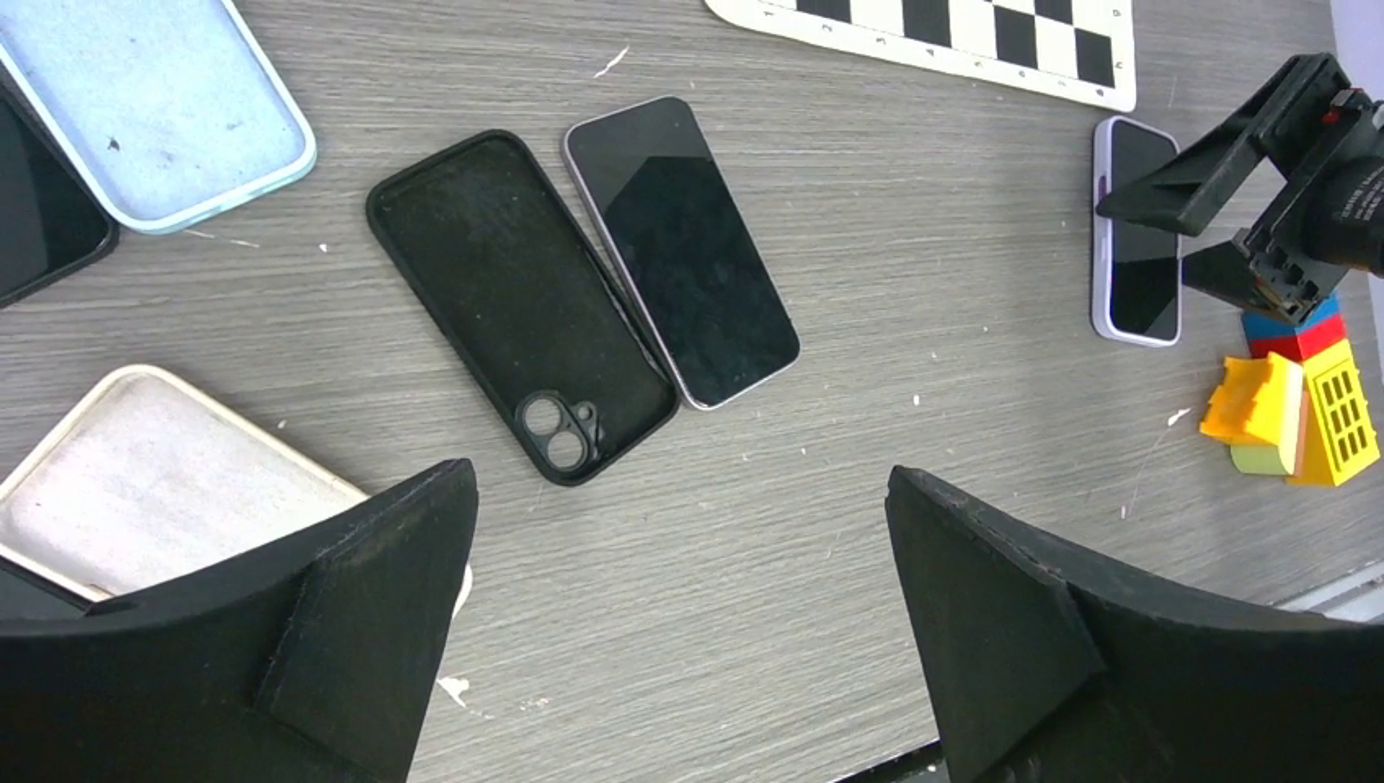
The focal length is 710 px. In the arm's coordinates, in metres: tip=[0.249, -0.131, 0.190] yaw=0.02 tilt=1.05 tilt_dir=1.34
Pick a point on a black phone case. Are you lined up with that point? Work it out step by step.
Black phone case: pixel (98, 253)
Where the gripper would land if it went straight down: (522, 481)
Gap right in the picture ~ -0.155 m
Gap up in the picture ~ 0.082 m
Picture right, in the arm's axes = (cos(yaw), sin(yaw)) = (cos(0.02), sin(0.02)) = (1.000, 0.020)
Picture up, in the arm's axes = (-sin(yaw), cos(yaw)) = (-0.020, 1.000)
Move = gap right * picture right + gap up * picture up = -0.155 * (1.000, 0.020) + 0.082 * (-0.020, 1.000) = (-0.157, 0.079) m
Goal = tip + move = (0.249, -0.131) + (-0.157, 0.079) = (0.092, -0.052) m
Distance to move = sqrt((-0.157)**2 + 0.079**2) = 0.176 m
Lined up (within 0.02 m)? 0.176 >= 0.02, so no
